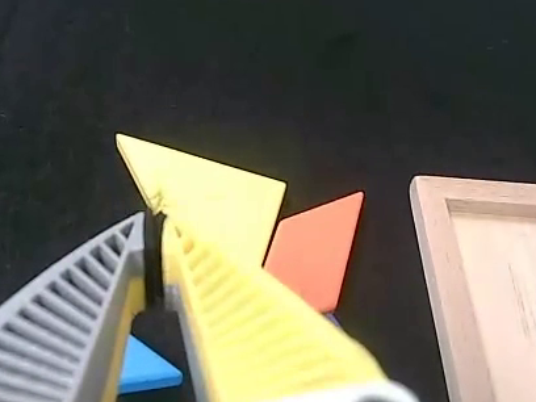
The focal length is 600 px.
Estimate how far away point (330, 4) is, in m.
0.301
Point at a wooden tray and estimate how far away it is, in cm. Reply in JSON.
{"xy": [435, 267], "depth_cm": 19.9}
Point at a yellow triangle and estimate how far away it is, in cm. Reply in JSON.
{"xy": [212, 192], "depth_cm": 22.0}
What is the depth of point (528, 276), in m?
0.202
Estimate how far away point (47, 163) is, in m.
0.230
